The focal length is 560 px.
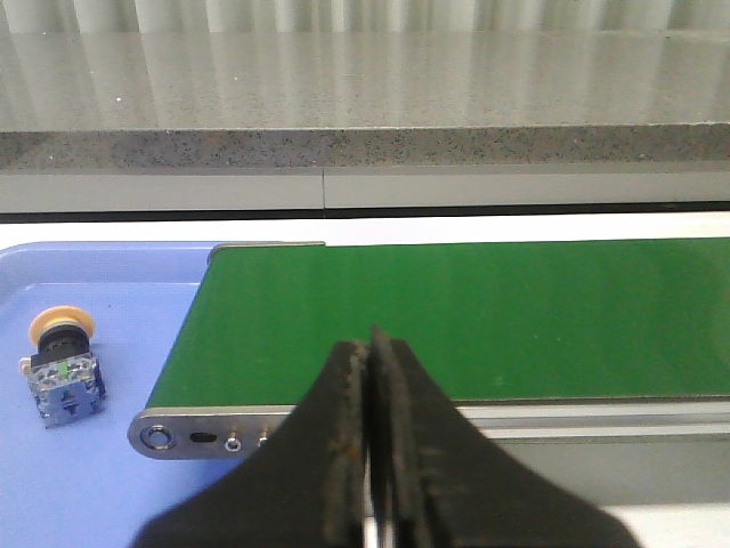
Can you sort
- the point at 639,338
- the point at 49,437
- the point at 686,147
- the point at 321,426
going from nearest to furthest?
the point at 321,426 < the point at 639,338 < the point at 49,437 < the point at 686,147

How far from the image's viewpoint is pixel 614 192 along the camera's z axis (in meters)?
0.580

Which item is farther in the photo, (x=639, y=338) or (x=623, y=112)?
(x=623, y=112)

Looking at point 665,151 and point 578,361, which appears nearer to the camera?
point 578,361

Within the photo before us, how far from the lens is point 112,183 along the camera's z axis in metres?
0.564

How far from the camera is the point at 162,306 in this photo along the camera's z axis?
0.441 metres

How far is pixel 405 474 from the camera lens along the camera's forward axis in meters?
0.075

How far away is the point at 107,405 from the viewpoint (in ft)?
1.155

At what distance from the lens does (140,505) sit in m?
0.288

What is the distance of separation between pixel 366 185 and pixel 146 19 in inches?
25.21

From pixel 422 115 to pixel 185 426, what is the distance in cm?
40.5

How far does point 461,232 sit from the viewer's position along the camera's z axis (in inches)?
21.55

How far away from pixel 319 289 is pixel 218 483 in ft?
0.900

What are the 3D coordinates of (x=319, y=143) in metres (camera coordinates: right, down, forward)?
(-0.045, -0.102, 0.540)

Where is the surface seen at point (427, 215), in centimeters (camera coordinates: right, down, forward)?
(6.5, -3.5, 59.3)

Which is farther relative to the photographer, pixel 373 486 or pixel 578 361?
pixel 578 361

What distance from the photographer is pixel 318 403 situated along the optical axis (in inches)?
3.58

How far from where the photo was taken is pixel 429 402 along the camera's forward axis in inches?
3.50

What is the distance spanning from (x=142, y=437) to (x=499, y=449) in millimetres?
225

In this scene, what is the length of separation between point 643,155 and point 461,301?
0.336 m

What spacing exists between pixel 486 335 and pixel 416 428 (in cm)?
22.7

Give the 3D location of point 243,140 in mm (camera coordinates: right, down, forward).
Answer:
(-118, -103, 539)

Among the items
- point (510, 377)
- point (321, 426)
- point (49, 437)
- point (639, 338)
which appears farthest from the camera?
point (49, 437)
